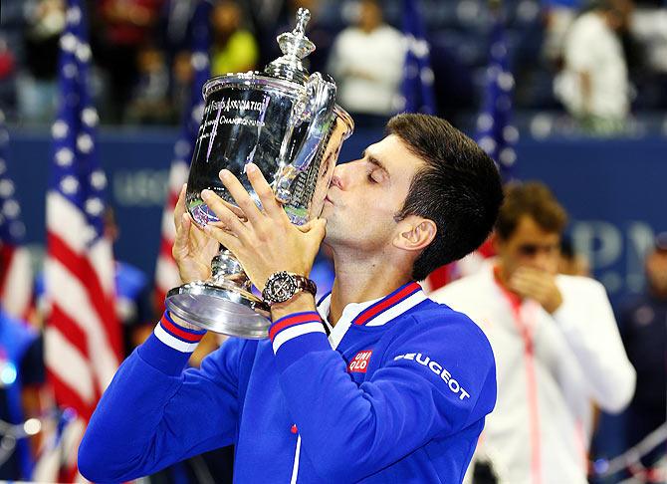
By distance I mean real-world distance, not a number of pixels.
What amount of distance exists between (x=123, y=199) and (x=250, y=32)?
199cm

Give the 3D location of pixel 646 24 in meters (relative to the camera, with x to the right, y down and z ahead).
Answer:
(2.58, -1.79, 20.37)

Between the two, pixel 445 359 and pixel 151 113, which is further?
pixel 151 113

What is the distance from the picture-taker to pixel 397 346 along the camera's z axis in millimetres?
5086

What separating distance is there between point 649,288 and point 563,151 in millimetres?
1893

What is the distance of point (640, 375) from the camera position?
15.9 metres

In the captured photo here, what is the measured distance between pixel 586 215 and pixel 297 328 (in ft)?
42.2

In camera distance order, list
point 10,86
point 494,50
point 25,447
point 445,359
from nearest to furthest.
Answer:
point 445,359 → point 25,447 → point 494,50 → point 10,86

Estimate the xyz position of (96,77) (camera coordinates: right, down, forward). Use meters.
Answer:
(-1.98, -1.38, 20.61)

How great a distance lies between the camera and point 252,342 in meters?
5.66

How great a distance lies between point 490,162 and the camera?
542 cm

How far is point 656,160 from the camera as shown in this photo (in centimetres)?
1720

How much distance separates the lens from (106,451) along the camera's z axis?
211 inches

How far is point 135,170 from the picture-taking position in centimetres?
1858

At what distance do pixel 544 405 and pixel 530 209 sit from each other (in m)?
0.87

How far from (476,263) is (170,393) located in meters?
8.55

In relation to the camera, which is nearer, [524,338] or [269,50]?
[524,338]

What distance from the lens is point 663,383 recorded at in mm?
15773

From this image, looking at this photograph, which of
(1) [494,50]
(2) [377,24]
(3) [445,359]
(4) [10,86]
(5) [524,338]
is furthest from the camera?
(4) [10,86]

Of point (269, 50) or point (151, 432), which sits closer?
point (151, 432)

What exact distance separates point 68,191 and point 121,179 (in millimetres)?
5131

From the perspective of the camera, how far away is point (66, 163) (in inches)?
530

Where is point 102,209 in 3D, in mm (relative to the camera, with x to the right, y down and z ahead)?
(-1292, -181, 13781)
